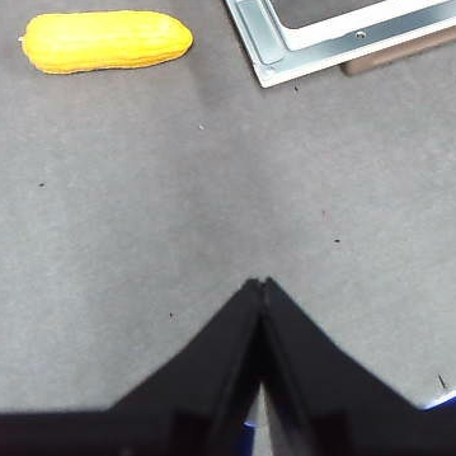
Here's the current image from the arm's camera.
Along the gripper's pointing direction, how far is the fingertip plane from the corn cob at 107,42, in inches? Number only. 14.5
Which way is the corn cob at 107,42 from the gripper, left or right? left
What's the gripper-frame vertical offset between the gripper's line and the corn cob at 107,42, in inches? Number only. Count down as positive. -0.5
